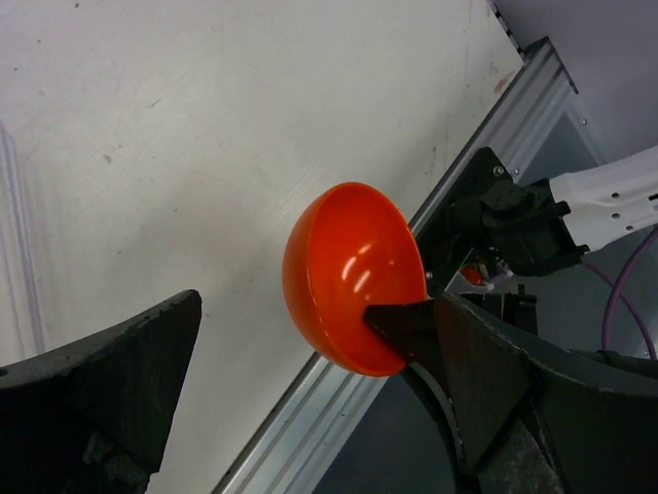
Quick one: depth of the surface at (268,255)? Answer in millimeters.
403

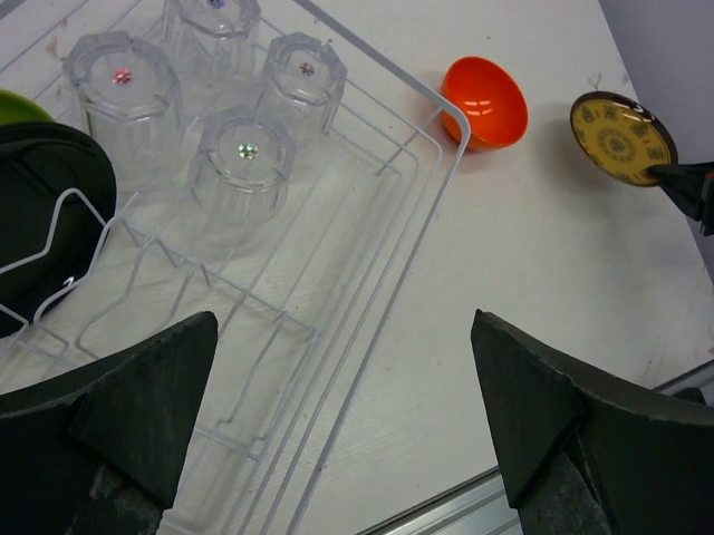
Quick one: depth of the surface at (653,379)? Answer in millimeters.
557

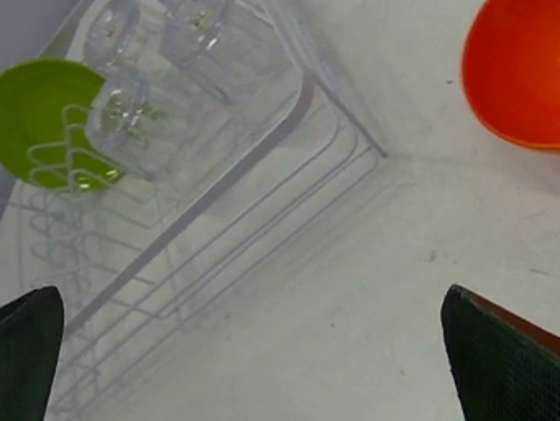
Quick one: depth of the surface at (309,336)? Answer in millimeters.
421

